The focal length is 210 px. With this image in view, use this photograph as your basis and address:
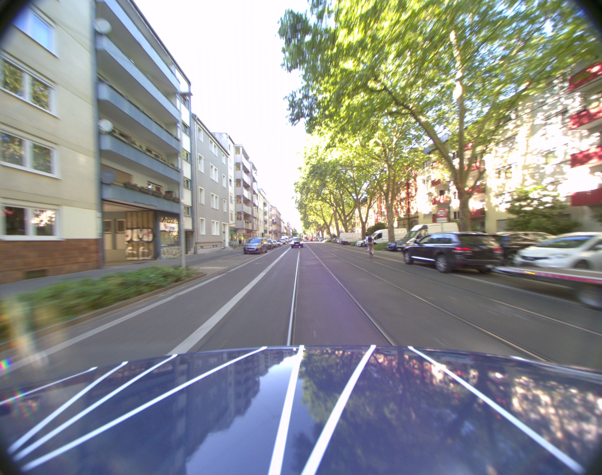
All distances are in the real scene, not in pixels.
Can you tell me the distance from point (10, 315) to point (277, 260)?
43.7 feet

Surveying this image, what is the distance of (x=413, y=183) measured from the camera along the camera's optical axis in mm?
39292

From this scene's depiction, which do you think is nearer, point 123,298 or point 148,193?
point 123,298

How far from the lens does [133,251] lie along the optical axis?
1586cm

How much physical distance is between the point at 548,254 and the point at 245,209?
3469 centimetres

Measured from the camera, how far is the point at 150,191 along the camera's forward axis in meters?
14.5

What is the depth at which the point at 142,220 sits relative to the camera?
15.9 metres

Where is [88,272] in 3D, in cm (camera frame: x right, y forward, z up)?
(-1086, 1074, -167)

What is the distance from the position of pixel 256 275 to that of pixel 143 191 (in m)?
10.2

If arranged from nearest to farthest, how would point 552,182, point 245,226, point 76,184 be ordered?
point 76,184
point 552,182
point 245,226

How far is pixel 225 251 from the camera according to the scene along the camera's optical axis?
27138 millimetres

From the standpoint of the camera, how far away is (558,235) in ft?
51.8

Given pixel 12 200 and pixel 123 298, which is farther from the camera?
pixel 12 200

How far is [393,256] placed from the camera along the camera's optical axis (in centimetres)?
1862

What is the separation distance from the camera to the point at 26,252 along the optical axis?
27.3ft

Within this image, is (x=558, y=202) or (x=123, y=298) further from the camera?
(x=558, y=202)

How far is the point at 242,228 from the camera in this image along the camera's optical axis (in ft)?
124

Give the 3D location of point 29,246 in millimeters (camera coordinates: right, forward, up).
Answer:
(-10853, 8407, -257)

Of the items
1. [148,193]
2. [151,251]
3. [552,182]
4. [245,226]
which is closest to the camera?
[148,193]

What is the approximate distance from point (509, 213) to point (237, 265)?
74.8ft

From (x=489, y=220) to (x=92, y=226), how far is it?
113 feet

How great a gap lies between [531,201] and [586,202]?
2694mm

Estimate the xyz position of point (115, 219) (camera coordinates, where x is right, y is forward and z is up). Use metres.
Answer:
(-14.08, 15.93, 1.54)
